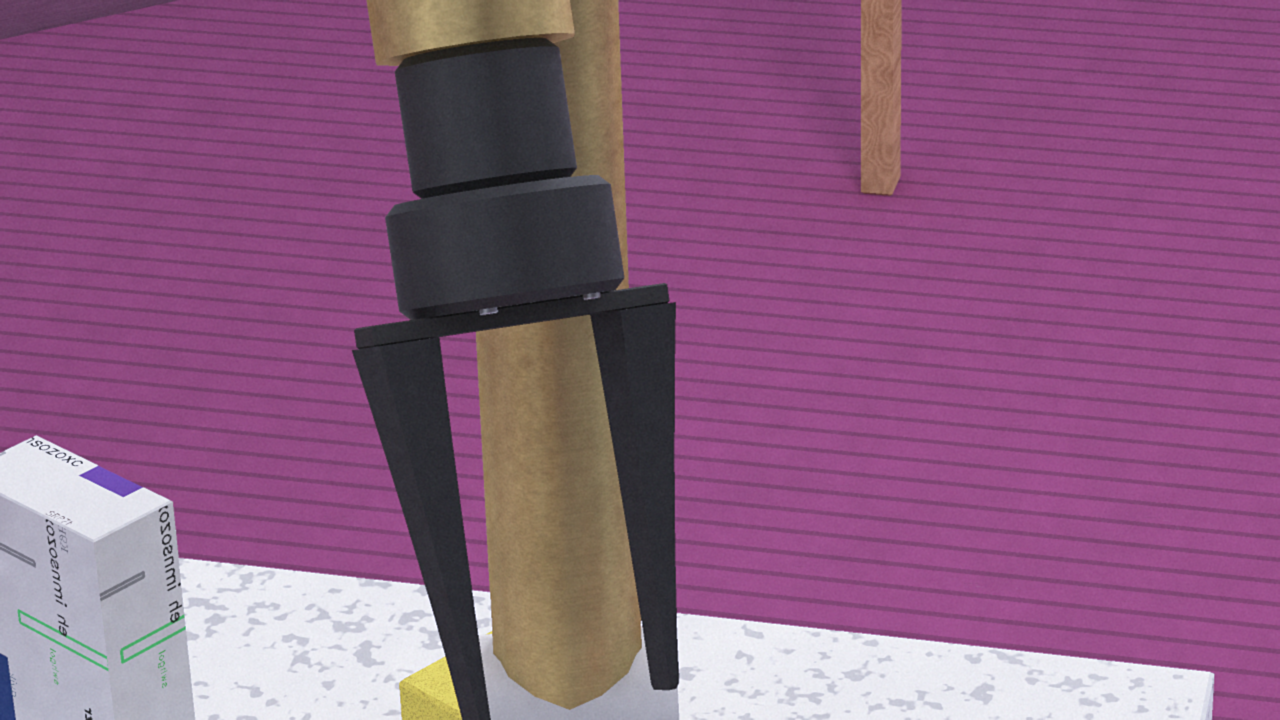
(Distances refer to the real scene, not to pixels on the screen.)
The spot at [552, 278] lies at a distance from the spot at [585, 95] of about twenty-eight centimetres.
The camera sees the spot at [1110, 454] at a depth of three hundred sixty-eight centimetres.
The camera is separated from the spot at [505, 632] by one hundred thirty-four centimetres.
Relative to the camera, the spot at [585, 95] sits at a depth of one hundred twenty-five centimetres.
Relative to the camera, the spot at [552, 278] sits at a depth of ninety-eight centimetres.
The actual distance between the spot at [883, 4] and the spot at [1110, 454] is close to seventy-two centimetres.
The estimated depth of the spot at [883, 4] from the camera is four hundred fourteen centimetres.
